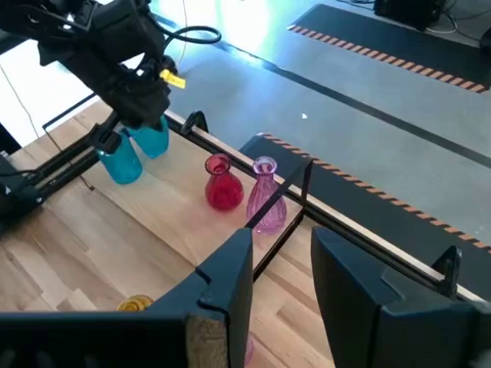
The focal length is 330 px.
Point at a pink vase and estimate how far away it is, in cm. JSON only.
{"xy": [272, 223], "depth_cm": 54.7}
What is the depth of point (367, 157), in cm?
180.7
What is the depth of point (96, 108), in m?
0.838
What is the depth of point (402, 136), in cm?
188.1
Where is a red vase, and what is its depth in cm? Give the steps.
Location: (225, 193)
Endpoints: (205, 191), (235, 176)
Size in pixels = √((235 − 205)² + (191 − 176)²) = 34 px
Actual size ≈ 6.0 cm
Depth = focal length × actual size / size in pixels = 330 × 6.0 / 34 = 58.2 cm
